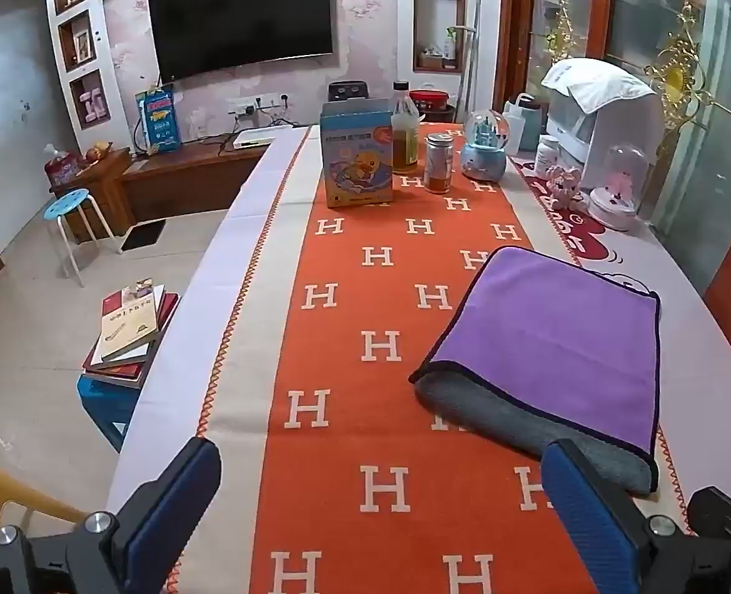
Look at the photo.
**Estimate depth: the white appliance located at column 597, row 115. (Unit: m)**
Around 0.624 meters.

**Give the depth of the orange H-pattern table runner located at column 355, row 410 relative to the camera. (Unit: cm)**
38.7 centimeters or so.

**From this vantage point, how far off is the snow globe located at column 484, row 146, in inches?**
It's 28.8 inches away.

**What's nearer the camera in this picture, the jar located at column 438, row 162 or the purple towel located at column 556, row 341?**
The purple towel is in front.

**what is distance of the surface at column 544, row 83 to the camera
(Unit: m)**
Its depth is about 0.799 meters.

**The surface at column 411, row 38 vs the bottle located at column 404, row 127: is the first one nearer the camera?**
No.

